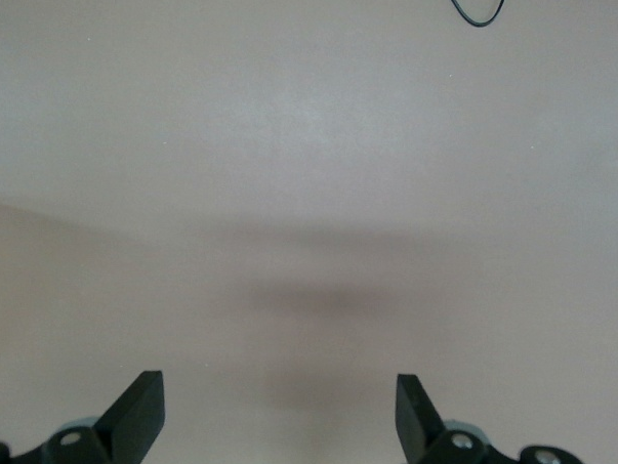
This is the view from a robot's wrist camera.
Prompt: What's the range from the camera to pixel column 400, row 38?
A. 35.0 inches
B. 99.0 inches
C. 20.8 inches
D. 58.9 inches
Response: C

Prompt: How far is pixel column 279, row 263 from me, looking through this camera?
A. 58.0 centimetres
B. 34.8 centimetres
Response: A

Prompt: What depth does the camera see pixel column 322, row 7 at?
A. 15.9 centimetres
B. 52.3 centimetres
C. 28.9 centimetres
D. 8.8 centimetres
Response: B

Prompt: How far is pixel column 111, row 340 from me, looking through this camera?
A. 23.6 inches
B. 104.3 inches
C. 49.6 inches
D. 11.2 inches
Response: A

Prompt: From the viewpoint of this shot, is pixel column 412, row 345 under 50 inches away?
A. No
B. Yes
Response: B

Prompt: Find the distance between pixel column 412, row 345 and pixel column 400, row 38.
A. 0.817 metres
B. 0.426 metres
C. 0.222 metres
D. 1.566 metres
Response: B

